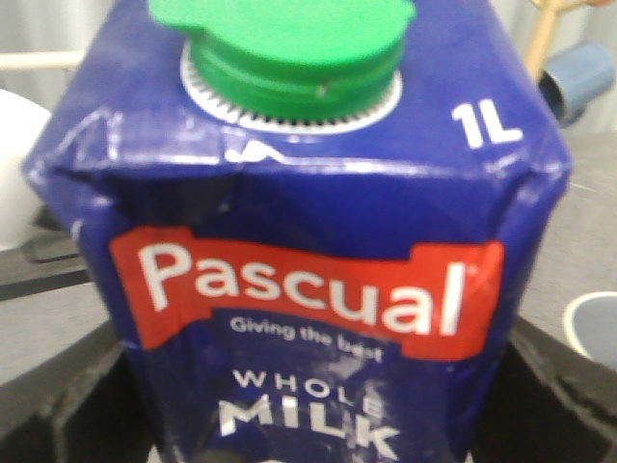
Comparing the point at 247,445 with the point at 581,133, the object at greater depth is the point at 581,133.
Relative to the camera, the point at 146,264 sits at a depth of 59 millimetres.
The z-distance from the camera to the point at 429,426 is 76 millimetres.
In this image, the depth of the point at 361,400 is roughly 73 millimetres.
